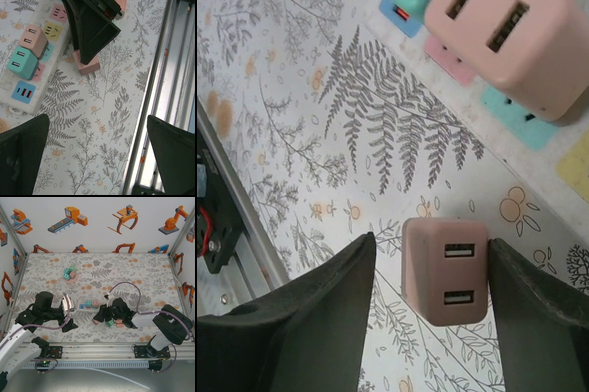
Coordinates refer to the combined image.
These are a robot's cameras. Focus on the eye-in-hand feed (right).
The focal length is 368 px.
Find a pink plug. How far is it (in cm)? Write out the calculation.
Position in the image: (445, 284)
Opposite edges: (444, 218), (444, 326)
Span in pixels = 326 - 218 = 108 px
Physical span ≈ 4.1 cm
Depth = focal length * physical span / span in pixels = 368 * 4.1 / 108 = 14.0 cm
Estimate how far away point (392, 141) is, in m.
0.218
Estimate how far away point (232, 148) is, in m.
0.358
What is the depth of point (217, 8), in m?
0.397
